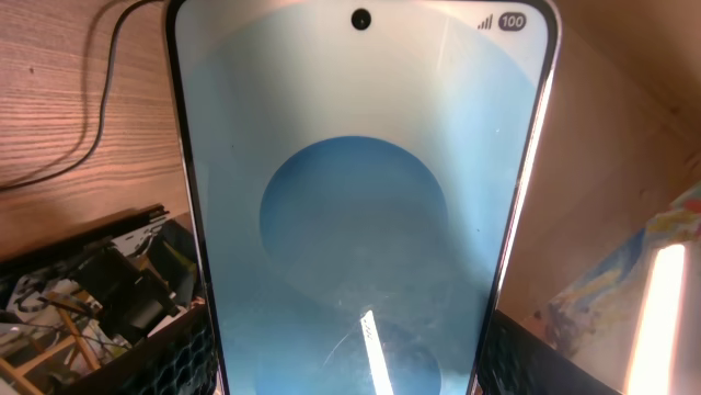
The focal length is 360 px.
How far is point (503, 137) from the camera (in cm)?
6.9
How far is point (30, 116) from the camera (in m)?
0.290
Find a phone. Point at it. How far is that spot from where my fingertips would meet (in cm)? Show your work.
Where the fingertips would meet: pixel (347, 324), depth ≈ 9.5 cm
Phone: pixel (362, 103), depth ≈ 6.9 cm
Ahead = object depth - fingertip depth = 6.9 - 9.5 = -2.6 cm
Right of the fingertips ≈ 0.3 cm
Down from the fingertips ≈ -5.2 cm
Distance = sqrt(ahead^2 + right^2 + down^2) = sqrt((-2.6)^2 + 0.3^2 + (-5.2)^2) = 5.8 cm
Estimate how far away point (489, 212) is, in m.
0.076
